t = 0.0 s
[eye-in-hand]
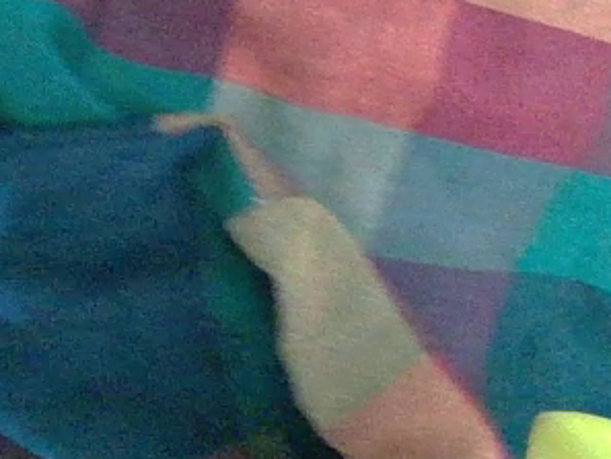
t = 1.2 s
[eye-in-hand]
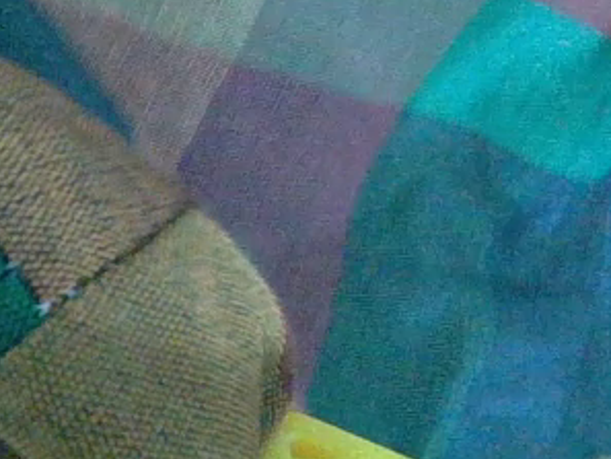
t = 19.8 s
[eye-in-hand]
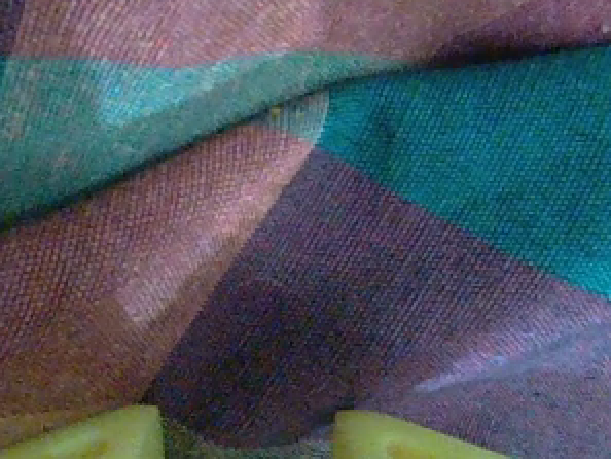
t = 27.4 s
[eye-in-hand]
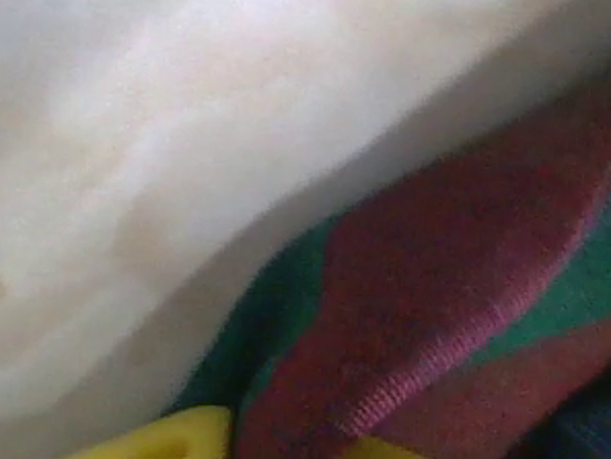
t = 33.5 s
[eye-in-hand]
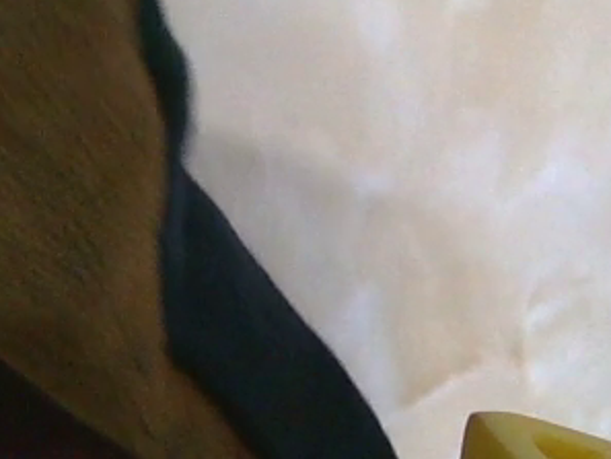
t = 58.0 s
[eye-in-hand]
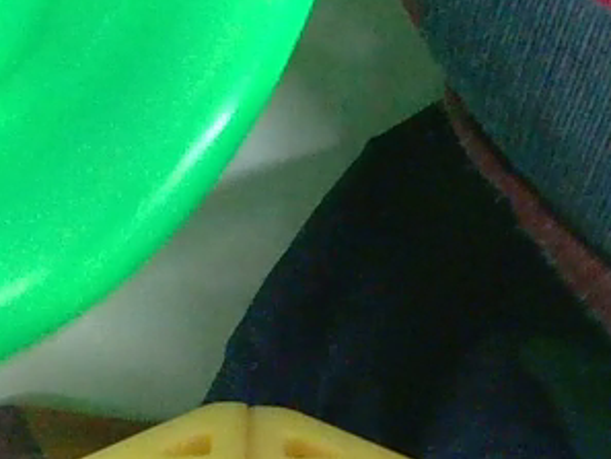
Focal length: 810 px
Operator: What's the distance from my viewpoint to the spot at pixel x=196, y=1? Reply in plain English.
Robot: Along the camera's viewing axis, the spot at pixel x=196, y=1 is 0.080 metres out.
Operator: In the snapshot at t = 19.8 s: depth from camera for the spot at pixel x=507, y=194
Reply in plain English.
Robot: The distance between the camera and the spot at pixel x=507, y=194 comes out to 0.087 metres.
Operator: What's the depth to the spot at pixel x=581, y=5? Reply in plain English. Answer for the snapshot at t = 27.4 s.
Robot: The distance between the lens and the spot at pixel x=581, y=5 is 0.106 metres.
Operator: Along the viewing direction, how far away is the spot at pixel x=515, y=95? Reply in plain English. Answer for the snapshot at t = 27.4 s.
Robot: The spot at pixel x=515, y=95 appears at a camera distance of 0.106 metres.
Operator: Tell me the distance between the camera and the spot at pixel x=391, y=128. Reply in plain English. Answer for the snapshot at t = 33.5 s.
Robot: Looking through the camera, the spot at pixel x=391, y=128 is about 0.115 metres away.
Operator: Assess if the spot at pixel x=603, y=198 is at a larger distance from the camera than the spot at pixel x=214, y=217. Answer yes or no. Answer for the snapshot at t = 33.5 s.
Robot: Yes.
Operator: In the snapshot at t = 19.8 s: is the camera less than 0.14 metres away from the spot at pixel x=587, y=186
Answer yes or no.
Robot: Yes.
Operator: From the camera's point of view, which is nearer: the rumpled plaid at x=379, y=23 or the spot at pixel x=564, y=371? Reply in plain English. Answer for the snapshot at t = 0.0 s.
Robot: Of the two, the rumpled plaid at x=379, y=23 and the spot at pixel x=564, y=371, the one nearest the camera is the rumpled plaid at x=379, y=23.
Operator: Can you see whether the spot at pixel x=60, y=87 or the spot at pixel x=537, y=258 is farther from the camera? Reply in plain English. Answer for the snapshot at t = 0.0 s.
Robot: Of the spot at pixel x=60, y=87 and the spot at pixel x=537, y=258, the camera is farther from the spot at pixel x=537, y=258.
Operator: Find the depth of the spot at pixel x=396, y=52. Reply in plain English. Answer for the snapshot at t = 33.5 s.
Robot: From the lens, the spot at pixel x=396, y=52 is about 0.111 metres away.
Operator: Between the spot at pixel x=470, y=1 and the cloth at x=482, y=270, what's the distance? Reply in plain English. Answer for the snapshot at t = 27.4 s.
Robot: The estimated distance from the cloth at x=482, y=270 to the spot at pixel x=470, y=1 is 0.034 metres.
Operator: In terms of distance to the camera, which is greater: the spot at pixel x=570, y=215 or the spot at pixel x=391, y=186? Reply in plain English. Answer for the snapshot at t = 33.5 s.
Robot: Looking at the spot at pixel x=570, y=215 and the spot at pixel x=391, y=186, the one further back is the spot at pixel x=570, y=215.
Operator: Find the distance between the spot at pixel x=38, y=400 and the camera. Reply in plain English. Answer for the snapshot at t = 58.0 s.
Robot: The range from the camera to the spot at pixel x=38, y=400 is 0.170 metres.
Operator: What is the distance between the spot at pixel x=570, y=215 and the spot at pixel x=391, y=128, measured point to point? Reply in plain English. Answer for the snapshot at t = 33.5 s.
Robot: The distance of the spot at pixel x=570, y=215 from the spot at pixel x=391, y=128 is about 0.052 metres.
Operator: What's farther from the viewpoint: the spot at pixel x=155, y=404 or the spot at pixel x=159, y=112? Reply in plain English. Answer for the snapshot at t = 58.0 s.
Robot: For the spot at pixel x=155, y=404 versus the spot at pixel x=159, y=112, the deeper object is the spot at pixel x=155, y=404.
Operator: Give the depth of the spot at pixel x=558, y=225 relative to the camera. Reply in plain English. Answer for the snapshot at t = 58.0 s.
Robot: By my estimate, the spot at pixel x=558, y=225 is 0.097 metres from the camera.
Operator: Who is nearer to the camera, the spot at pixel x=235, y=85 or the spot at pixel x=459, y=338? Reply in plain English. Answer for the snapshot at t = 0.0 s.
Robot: In the comparison between the spot at pixel x=235, y=85 and the spot at pixel x=459, y=338, the closer to the camera is the spot at pixel x=235, y=85.
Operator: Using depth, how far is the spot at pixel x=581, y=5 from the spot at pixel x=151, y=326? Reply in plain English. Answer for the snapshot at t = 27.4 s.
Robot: As the crow flies, the spot at pixel x=581, y=5 to the spot at pixel x=151, y=326 is 0.068 metres.
